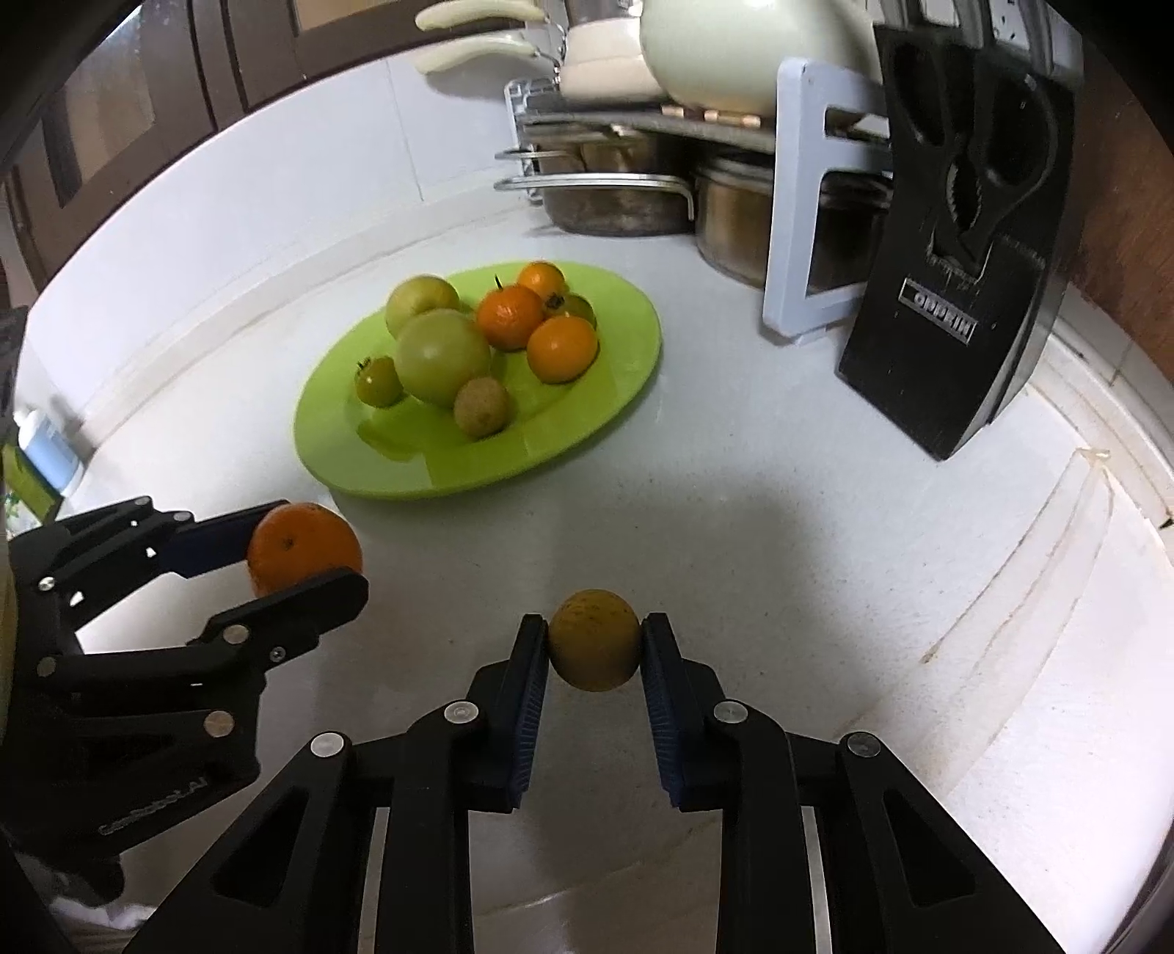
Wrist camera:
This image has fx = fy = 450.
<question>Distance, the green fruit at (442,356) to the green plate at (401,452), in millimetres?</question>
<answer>50 mm or so.</answer>
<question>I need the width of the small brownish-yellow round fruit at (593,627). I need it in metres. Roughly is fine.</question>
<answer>Close to 0.02 m.</answer>
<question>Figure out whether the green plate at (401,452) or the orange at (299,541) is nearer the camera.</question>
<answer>The closer one is the orange.</answer>
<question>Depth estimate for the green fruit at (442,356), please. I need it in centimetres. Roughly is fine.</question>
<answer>That's 20 cm.</answer>
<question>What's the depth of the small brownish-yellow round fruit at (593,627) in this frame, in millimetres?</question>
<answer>It's 107 mm away.</answer>
